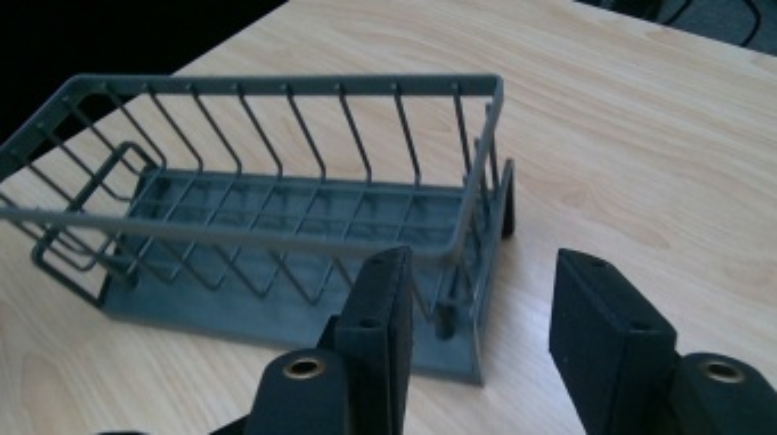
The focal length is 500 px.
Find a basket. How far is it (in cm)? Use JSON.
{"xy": [203, 194], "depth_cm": 28.8}
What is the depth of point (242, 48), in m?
0.453
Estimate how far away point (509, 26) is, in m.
0.399
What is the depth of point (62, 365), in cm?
28.3
